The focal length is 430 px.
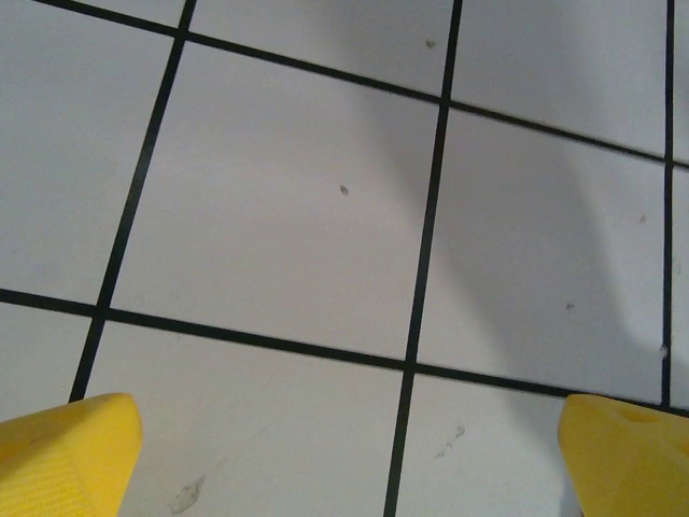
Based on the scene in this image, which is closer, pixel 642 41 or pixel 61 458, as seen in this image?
pixel 61 458

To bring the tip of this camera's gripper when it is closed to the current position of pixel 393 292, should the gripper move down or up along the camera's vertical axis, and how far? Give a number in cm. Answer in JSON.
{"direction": "up", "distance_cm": 2.3}

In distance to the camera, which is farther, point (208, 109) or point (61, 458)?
point (208, 109)

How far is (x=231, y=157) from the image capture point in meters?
0.146

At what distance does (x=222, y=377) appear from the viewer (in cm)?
13.3

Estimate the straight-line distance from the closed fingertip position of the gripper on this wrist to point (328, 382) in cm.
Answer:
4.5

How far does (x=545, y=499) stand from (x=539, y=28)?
0.182 m

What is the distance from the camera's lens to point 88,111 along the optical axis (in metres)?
0.140

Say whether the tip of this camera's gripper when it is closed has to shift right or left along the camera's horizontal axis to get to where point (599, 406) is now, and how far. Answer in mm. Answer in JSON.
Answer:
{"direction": "right", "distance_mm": 49}

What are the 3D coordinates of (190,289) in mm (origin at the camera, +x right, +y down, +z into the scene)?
(-49, 9, 136)

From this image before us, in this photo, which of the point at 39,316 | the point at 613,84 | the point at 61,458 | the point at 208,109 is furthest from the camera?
the point at 613,84

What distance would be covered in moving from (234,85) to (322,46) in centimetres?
3.7

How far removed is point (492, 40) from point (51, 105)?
16.5 centimetres

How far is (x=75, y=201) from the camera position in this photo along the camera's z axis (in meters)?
0.135

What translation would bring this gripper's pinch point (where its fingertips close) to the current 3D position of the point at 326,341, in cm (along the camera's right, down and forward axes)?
(-0.7, -0.8, 4.6)

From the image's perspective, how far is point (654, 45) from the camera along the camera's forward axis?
0.610 ft

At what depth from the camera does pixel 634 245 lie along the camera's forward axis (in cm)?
16.6

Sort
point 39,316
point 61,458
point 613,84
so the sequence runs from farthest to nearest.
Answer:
point 613,84
point 39,316
point 61,458

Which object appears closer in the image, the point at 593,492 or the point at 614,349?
the point at 593,492

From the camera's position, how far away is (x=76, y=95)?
0.141 meters

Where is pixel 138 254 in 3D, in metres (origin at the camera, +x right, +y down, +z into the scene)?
(-0.065, -0.002, 0.135)

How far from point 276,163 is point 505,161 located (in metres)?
0.087

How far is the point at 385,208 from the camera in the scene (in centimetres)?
15.2

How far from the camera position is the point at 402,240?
0.150m

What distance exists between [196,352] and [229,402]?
0.019 meters

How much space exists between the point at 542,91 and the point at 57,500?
0.197 m

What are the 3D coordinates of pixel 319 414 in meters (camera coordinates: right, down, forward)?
(-0.007, 0.049, 0.136)
